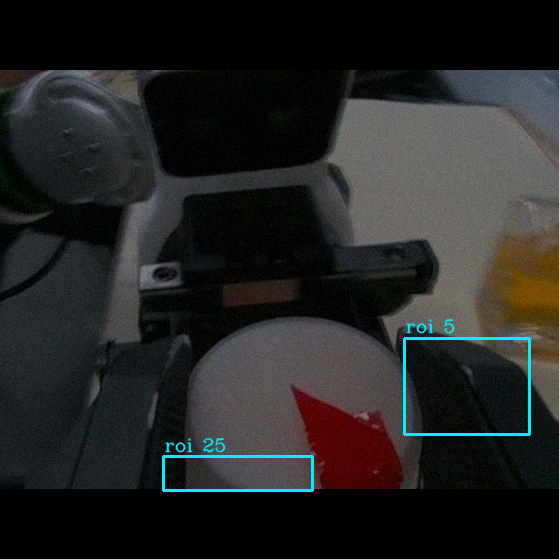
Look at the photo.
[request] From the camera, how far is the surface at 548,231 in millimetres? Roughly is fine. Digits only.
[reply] 351
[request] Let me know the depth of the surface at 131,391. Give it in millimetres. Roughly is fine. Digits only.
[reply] 75
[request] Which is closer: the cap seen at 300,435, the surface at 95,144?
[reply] cap seen at 300,435
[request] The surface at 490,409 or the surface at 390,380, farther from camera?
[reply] surface at 390,380
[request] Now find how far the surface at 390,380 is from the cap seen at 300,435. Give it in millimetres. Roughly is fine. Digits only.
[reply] 16
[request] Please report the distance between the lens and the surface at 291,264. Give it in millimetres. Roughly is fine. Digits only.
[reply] 141
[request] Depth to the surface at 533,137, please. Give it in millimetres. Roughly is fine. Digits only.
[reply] 632
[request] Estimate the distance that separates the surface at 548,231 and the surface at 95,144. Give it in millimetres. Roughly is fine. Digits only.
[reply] 254
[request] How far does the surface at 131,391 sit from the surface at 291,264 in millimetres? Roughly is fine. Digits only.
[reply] 72
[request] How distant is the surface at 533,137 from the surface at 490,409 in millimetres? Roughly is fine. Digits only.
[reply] 629
